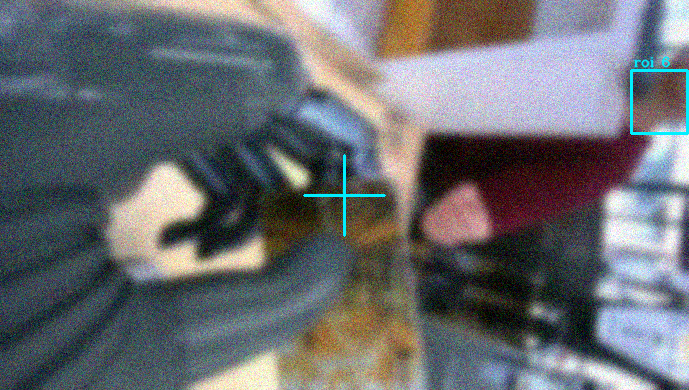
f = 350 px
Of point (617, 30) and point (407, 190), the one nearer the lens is point (617, 30).
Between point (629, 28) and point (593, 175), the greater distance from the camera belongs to point (593, 175).
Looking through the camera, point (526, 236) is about 82 centimeters away.
